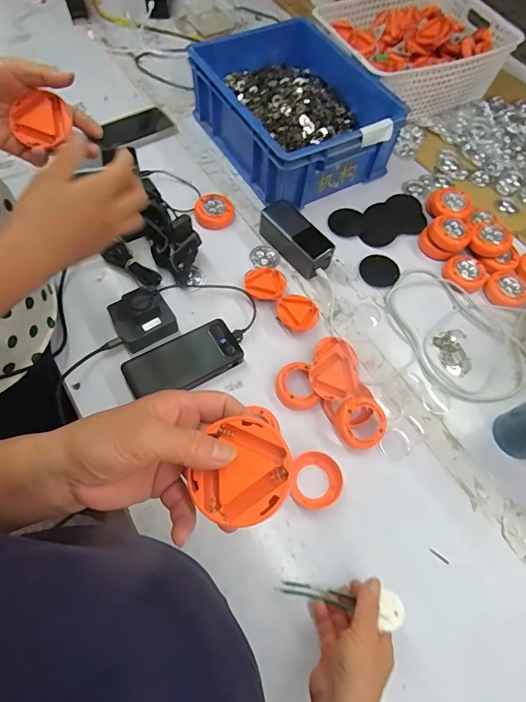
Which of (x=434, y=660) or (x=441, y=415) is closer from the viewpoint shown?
(x=434, y=660)

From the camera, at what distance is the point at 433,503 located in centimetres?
51.5

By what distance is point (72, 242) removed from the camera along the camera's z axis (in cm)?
36.8

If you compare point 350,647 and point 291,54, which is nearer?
point 350,647

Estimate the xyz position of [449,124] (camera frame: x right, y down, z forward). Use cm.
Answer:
(39.3, -47.9, 87.0)

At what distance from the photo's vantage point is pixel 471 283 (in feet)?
2.212

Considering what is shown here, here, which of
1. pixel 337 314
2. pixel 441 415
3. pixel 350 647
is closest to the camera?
pixel 350 647

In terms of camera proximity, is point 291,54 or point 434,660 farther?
point 291,54

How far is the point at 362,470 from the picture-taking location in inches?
20.96

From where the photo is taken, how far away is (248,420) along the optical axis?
270 mm

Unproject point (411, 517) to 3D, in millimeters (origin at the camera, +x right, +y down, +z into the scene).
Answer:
(183, 206, 507)

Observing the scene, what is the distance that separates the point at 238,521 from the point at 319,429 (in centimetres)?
31.6

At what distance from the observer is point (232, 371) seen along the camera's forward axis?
591 millimetres

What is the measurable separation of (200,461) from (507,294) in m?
0.625

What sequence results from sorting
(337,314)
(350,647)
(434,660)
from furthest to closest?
(337,314) → (434,660) → (350,647)

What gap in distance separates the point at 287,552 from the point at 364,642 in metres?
0.135

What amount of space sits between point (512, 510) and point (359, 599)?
0.250 meters

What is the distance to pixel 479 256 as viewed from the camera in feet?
2.302

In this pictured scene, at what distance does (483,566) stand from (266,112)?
0.774m

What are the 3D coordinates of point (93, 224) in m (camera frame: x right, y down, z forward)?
(-0.152, -0.114, 0.370)

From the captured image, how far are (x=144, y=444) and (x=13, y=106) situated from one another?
0.440m

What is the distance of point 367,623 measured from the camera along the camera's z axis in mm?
383

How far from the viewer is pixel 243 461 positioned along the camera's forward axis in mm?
262
